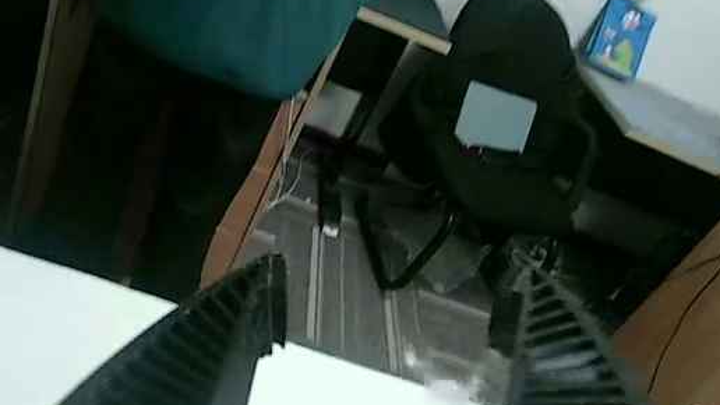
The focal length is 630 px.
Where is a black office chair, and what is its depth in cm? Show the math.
Pixel: (511, 32)
Endpoints: (386, 118), (587, 182)
Apparent size = sqrt((587 - 386)**2 + (182 - 118)**2) = 211 px
Actual size ~ 77.0 cm
Depth = focal length * actual size / apparent size = 630 * 77.0 / 211 = 229.9 cm
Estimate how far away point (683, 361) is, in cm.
194.1
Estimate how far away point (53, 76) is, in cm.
138.5
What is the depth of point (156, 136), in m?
1.279
